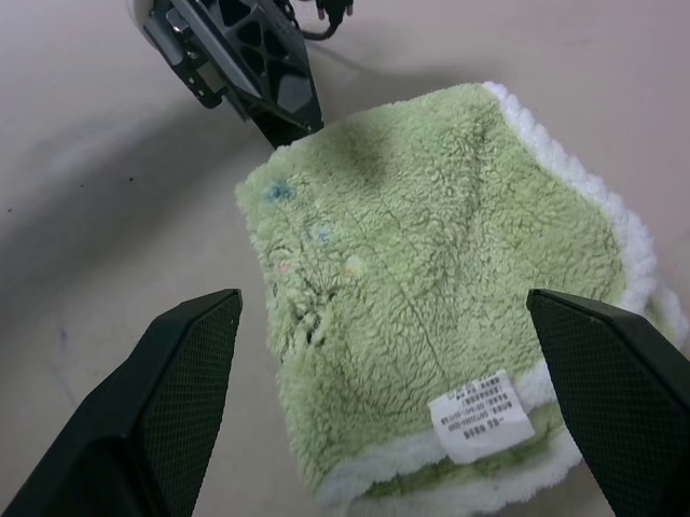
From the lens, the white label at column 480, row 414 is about 113 millimetres away.
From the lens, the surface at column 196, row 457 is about 73 millimetres away.
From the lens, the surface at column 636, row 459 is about 65 millimetres away.
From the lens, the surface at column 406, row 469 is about 111 millimetres away.
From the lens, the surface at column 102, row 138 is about 267 millimetres away.
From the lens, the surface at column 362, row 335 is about 130 millimetres away.
